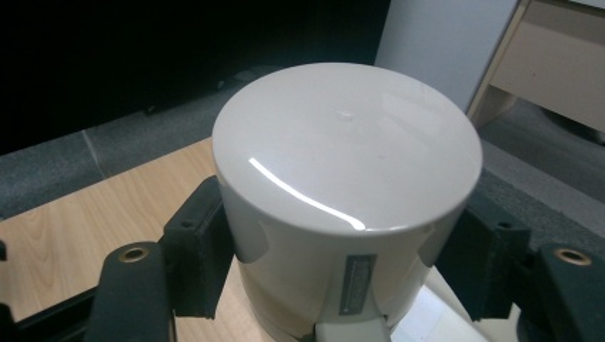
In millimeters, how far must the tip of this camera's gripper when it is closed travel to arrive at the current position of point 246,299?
279

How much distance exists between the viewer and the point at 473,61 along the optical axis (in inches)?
51.39

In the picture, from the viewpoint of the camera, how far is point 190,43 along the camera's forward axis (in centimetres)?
149.0

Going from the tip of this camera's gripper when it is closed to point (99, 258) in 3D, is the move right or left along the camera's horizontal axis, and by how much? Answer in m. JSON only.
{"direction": "left", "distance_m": 0.255}

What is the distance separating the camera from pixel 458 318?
337mm

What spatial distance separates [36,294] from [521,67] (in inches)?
59.77

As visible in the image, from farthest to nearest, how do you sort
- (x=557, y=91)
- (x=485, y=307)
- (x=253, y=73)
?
(x=253, y=73) → (x=557, y=91) → (x=485, y=307)

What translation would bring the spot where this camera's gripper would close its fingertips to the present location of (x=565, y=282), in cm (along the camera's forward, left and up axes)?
(-5.8, -3.8, -1.3)

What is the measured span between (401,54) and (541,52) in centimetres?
59.2

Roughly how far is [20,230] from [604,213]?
1.791 metres

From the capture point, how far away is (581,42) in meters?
1.025

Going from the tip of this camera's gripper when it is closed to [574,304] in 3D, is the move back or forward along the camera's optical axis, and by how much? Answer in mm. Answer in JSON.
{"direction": "back", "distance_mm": 62}

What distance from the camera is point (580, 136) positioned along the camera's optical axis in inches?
63.31

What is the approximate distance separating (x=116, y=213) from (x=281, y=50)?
1.617 meters

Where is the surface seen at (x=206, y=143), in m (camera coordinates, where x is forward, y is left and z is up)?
(0.537, 0.166, 0.048)

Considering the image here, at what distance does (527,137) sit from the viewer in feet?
5.188

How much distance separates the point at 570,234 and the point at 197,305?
1518 mm

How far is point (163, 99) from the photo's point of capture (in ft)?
5.232

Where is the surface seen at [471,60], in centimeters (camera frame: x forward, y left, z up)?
(130.5, -71.8, 46.7)

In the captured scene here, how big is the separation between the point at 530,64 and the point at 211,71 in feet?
4.728

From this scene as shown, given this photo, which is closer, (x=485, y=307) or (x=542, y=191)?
(x=485, y=307)

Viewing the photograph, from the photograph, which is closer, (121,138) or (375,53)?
(121,138)

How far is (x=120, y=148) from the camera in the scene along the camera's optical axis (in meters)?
1.445

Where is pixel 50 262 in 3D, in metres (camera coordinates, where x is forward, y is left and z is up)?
(0.368, 0.301, -0.111)

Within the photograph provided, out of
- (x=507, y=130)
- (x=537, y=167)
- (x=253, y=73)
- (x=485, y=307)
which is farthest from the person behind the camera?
(x=253, y=73)

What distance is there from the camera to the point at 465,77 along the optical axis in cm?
136.1

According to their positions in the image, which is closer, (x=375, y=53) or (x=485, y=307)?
(x=485, y=307)
